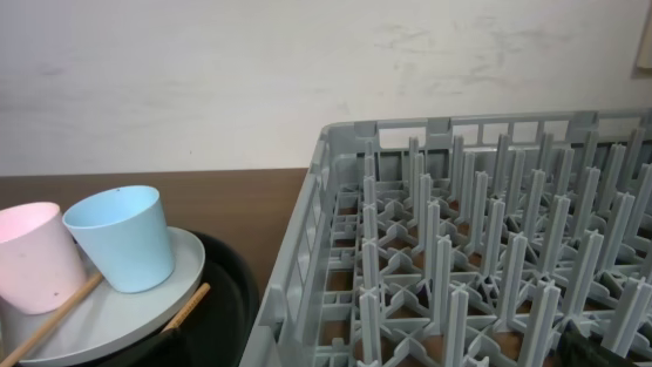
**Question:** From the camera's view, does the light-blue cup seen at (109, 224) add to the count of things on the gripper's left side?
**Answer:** yes

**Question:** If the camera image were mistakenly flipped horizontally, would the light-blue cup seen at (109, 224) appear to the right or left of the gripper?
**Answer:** right

